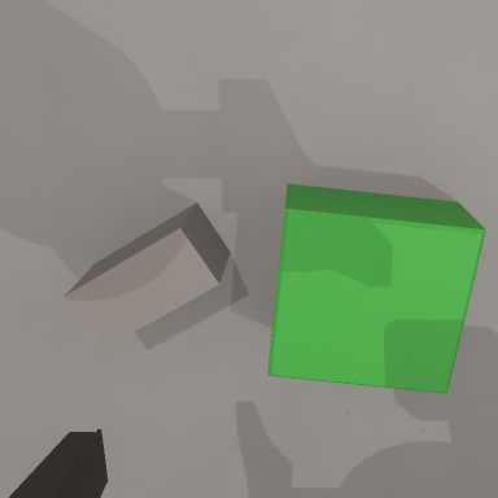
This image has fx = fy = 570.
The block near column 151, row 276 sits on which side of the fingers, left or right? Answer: Left
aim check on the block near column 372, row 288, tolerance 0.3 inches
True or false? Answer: False
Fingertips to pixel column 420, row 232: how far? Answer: 7.0 centimeters
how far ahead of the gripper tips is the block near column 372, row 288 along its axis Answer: 5.9 centimeters
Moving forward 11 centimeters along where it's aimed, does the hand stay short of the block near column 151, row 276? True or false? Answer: False
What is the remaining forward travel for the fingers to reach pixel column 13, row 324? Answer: 9.1 centimeters
